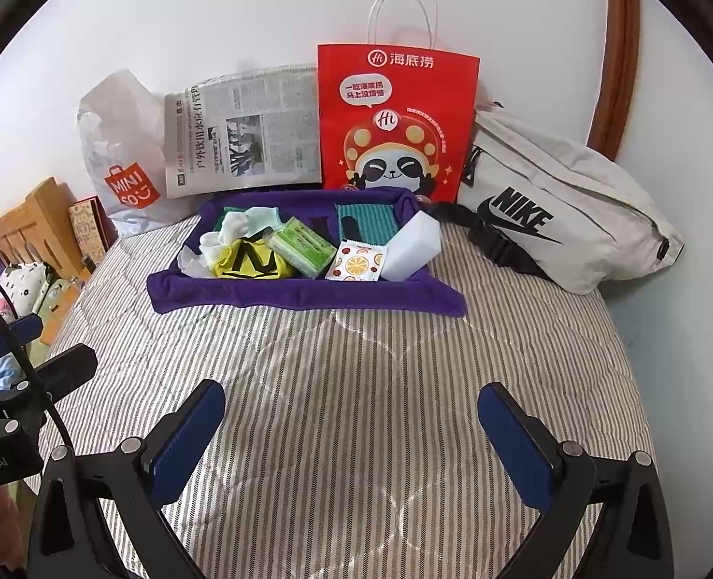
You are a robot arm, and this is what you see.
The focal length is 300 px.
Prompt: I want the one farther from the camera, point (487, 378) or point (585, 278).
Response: point (585, 278)

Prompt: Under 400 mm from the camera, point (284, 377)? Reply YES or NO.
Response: YES

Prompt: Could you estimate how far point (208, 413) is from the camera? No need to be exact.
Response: about 91 mm

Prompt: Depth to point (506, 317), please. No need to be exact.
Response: about 339 mm

